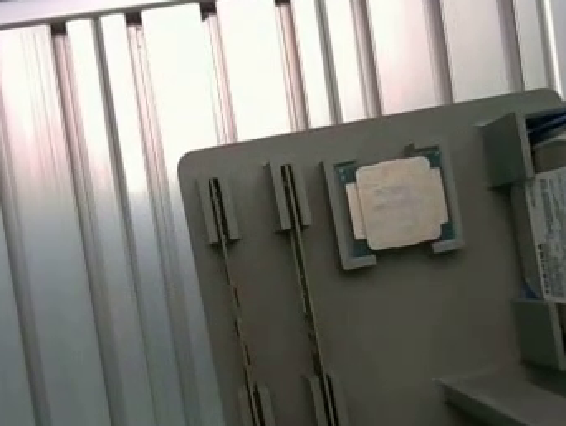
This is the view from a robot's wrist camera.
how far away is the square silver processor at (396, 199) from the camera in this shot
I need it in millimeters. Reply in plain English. The distance between the lens and the square silver processor at (396, 199) is 337 mm.
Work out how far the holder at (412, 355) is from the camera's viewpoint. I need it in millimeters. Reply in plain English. The holder at (412, 355) has a depth from the camera of 343 mm.
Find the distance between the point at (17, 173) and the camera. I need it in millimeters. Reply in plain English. The distance between the lens and the point at (17, 173) is 337 mm.
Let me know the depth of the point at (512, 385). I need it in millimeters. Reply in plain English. The point at (512, 385) lies at roughly 322 mm from the camera.
